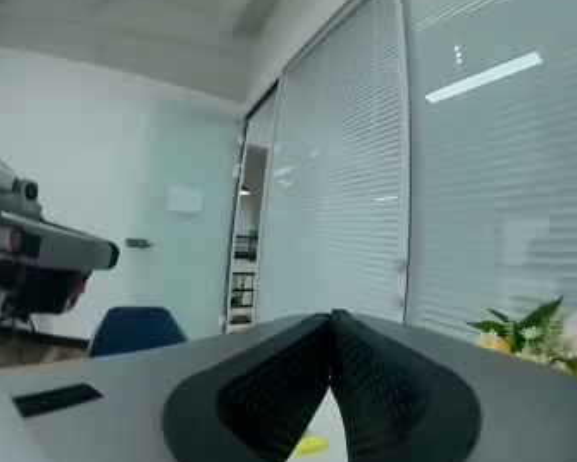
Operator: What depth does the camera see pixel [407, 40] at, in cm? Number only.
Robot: 63
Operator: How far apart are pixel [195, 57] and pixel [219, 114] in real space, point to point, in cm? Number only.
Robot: 69
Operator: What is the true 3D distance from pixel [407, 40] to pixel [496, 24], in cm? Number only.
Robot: 31
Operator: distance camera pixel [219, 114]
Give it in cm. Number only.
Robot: 235
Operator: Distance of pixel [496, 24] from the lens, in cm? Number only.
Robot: 37
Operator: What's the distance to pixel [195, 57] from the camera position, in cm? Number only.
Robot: 226
